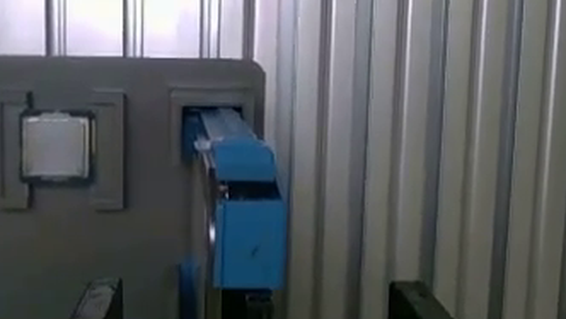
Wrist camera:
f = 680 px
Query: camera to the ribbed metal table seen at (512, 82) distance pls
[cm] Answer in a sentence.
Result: From the lens, the ribbed metal table seen at (512, 82) is about 35.7cm away.
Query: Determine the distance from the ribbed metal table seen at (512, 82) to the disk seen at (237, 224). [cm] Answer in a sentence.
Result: The vector from the ribbed metal table seen at (512, 82) to the disk seen at (237, 224) has a length of 23.0cm.
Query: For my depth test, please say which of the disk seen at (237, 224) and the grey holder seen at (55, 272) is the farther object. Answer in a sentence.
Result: Of the disk seen at (237, 224) and the grey holder seen at (55, 272), the camera is farther from the grey holder.
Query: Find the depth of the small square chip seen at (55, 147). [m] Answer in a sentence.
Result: In this image, the depth of the small square chip seen at (55, 147) is roughly 0.327m.
